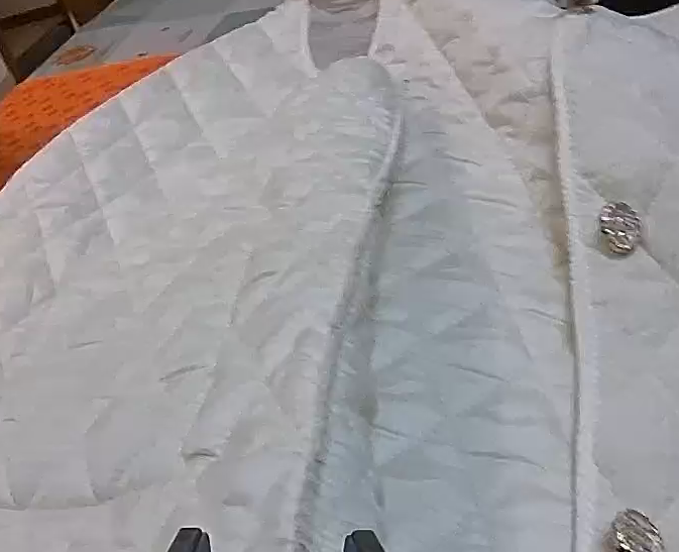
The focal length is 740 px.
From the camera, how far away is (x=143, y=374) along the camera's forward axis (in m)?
0.32

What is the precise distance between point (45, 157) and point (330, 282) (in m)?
0.30

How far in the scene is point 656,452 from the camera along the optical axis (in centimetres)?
24.6

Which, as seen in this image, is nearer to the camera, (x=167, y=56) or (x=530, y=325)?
(x=530, y=325)

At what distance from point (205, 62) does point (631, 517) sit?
17.18 inches

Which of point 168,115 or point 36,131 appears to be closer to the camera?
point 168,115

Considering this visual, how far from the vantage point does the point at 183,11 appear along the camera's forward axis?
77.1 cm

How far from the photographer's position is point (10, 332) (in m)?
0.38

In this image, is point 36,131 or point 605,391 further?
point 36,131

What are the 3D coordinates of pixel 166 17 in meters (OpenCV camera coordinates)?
(-0.180, -0.283, 0.767)

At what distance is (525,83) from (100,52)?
493mm

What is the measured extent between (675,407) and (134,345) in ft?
0.77

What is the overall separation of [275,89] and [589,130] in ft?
0.74

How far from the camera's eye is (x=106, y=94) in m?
0.63

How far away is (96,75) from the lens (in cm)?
67.8

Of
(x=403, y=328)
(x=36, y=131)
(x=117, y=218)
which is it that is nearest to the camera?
(x=403, y=328)

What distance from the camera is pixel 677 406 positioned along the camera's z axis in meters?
0.26

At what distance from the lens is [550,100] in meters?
0.39

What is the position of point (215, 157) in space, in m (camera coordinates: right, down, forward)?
(-0.075, -0.073, 0.454)

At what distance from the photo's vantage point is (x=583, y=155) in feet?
1.13

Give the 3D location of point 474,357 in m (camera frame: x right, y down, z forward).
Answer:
(0.055, 0.032, 0.299)

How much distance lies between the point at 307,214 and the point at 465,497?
0.483ft

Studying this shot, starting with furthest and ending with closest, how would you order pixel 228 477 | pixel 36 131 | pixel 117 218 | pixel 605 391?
pixel 36 131 → pixel 117 218 → pixel 605 391 → pixel 228 477
